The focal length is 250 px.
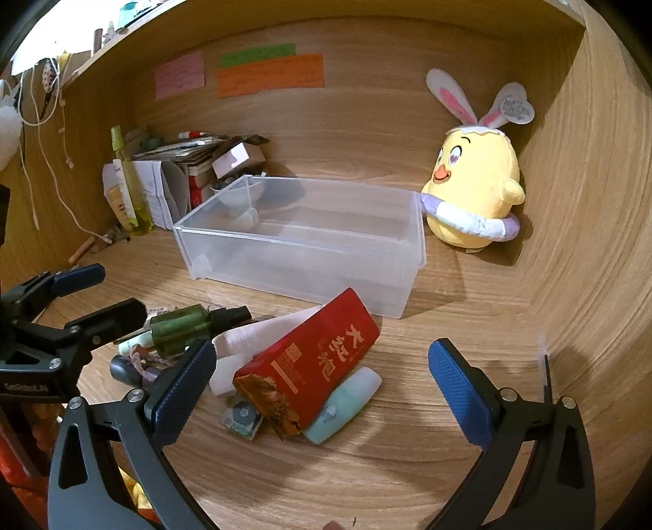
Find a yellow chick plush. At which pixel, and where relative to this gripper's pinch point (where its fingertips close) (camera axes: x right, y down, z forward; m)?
[477,192], offset (0.183, -0.129, 0.119)

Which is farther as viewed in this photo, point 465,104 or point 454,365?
point 465,104

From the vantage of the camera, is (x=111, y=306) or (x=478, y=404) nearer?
(x=478, y=404)

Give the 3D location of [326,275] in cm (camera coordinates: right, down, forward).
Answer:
(0.4, 0.5, 22.8)

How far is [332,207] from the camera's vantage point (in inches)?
13.83

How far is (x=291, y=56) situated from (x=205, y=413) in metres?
0.499

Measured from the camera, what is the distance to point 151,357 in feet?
0.629

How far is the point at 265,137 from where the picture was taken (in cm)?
41.5

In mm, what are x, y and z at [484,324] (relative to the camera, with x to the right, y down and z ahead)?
(173, 58, 224)

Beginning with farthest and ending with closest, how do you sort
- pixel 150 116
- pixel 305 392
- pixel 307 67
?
pixel 150 116 > pixel 307 67 > pixel 305 392

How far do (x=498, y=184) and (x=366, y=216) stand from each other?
18.7 cm

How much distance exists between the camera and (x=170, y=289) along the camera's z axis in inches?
10.89

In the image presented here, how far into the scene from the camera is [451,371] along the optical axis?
8.3cm

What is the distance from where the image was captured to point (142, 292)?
0.890 ft

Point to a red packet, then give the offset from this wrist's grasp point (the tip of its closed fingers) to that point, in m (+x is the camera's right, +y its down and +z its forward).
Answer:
[314, 367], offset (-0.006, 0.030, 0.033)

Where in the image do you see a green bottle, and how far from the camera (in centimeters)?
(183, 326), 18.5 centimeters

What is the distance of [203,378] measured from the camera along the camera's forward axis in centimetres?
8.9

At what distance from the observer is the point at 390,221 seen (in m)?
0.339

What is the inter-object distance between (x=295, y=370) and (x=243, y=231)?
268mm

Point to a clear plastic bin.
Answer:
[302,249]

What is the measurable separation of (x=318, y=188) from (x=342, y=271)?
0.549 feet

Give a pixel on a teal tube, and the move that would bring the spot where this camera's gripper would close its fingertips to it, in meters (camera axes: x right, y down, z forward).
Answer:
(346,404), offset (0.016, 0.058, 0.030)
